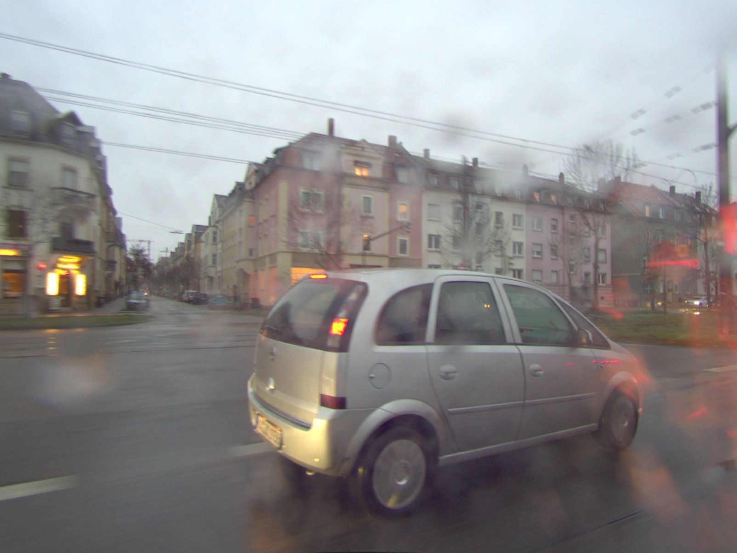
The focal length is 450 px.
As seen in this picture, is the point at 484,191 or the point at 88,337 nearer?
the point at 88,337

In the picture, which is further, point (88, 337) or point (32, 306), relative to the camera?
point (32, 306)

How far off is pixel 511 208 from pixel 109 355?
5061 cm

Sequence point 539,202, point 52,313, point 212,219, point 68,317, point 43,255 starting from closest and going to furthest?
point 68,317, point 52,313, point 43,255, point 539,202, point 212,219

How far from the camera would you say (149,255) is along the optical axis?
62.2 meters

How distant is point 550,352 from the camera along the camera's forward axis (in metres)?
3.85

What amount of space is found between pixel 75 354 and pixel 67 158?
106 ft

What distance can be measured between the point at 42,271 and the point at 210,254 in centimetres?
4045

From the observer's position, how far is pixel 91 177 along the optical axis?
126 feet

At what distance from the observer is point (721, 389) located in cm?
821

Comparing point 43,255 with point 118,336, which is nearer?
point 118,336

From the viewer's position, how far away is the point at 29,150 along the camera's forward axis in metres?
32.2

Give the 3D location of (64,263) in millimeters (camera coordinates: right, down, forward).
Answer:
(-22725, -899, 33889)

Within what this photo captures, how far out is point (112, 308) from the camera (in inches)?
1190

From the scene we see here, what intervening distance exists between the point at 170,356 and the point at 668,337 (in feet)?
42.1

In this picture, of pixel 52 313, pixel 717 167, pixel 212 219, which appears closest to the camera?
pixel 717 167

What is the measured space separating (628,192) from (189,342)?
2888 cm

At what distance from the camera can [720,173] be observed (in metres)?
13.6

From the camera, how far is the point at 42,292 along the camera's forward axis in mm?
32328

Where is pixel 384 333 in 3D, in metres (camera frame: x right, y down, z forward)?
(0.11, 0.37, 3.02)

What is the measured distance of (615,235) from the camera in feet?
219

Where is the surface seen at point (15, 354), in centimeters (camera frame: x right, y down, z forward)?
(-649, 138, 831)

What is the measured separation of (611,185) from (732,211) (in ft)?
39.8
